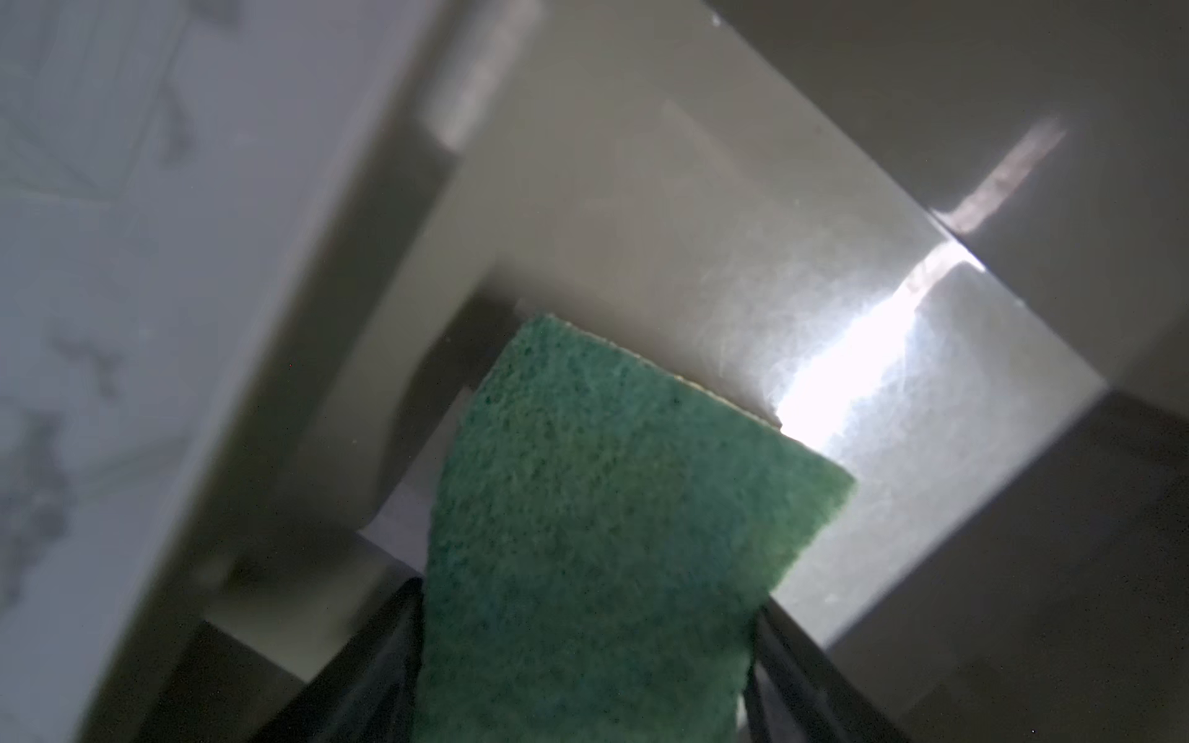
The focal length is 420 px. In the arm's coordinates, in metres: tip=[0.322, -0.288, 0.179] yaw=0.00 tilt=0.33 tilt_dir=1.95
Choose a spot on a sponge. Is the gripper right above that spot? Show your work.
Sponge: pixel (612, 514)
Spot straight below the gripper: (585, 601)
Gap right in the picture ~ 0.006 m
Gap up in the picture ~ 0.028 m
Picture right, in the arm's axes = (cos(yaw), sin(yaw)) = (cos(0.00), sin(0.00)) = (1.000, 0.000)
Picture up, in the arm's axes = (-sin(yaw), cos(yaw)) = (0.000, 1.000)
Move = gap right * picture right + gap up * picture up = 0.006 * (1.000, 0.000) + 0.028 * (0.000, 1.000) = (0.006, 0.028) m
Goal = tip + move = (0.322, -0.288) + (0.006, 0.028) = (0.328, -0.260) m
Length of the move = sqrt(0.006**2 + 0.028**2) = 0.029 m
Lined up (within 0.02 m)? 0.029 >= 0.02, so no
